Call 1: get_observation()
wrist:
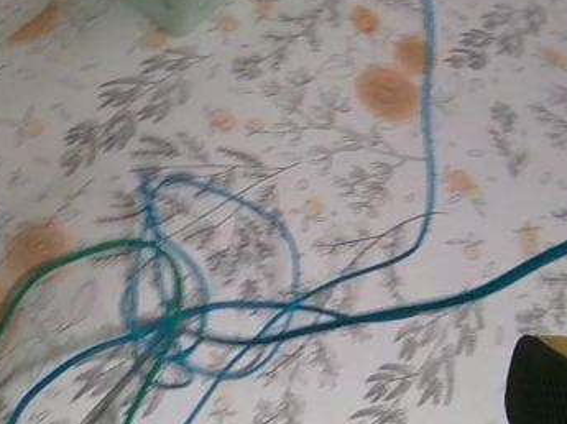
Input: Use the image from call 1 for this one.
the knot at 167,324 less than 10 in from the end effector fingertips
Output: yes
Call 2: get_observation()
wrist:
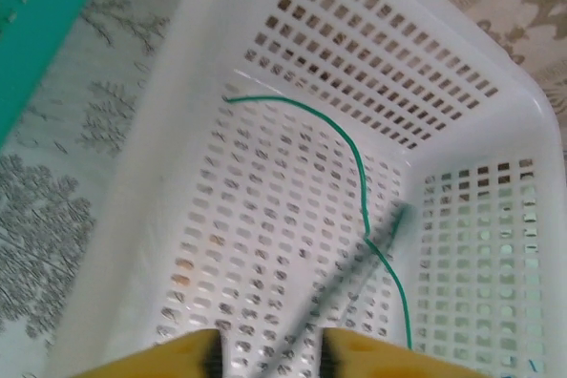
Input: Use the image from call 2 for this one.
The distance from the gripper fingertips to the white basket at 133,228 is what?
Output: 2.1 in, roughly.
